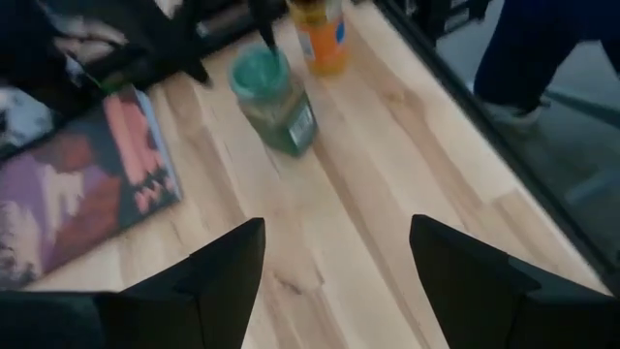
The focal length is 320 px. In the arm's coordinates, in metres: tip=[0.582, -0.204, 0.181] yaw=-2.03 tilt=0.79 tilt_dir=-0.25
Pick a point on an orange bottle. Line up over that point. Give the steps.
Orange bottle: at (320, 35)
Where the gripper would land: (366, 281)
Offset right in the image ≈ -0.024 m
Offset up in the image ≈ 0.208 m
Image right, in the arm's axes = (cos(yaw), sin(yaw)) = (cos(-2.03), sin(-2.03)) = (-0.443, -0.896)
Image up, in the arm's axes = (-sin(yaw), cos(yaw)) = (0.896, -0.443)
Move = offset right × image right + offset up × image up = -0.024 × (-0.443, -0.896) + 0.208 × (0.896, -0.443) = (0.197, -0.071) m
Target = tip + move = (0.582, -0.204) + (0.197, -0.071) = (0.779, -0.275) m
Distance to move = √(0.197² + (-0.071)²) = 0.209 m
Already lined up (within 0.02 m)? 0.209 ≥ 0.02, so no
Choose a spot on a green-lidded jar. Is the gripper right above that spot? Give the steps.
Green-lidded jar: at (276, 97)
Where the gripper would land: (366, 281)
Offset right in the image ≈ -0.050 m
Offset up in the image ≈ 0.117 m
Image right, in the arm's axes = (cos(yaw), sin(yaw)) = (cos(-2.03), sin(-2.03)) = (-0.443, -0.896)
Image up, in the arm's axes = (-sin(yaw), cos(yaw)) = (0.896, -0.443)
Move = offset right × image right + offset up × image up = -0.050 × (-0.443, -0.896) + 0.117 × (0.896, -0.443) = (0.127, -0.007) m
Target = tip + move = (0.582, -0.204) + (0.127, -0.007) = (0.709, -0.211) m
Distance to move = √(0.127² + (-0.007)²) = 0.127 m
Lined up (within 0.02 m)? 0.127 ≥ 0.02, so no
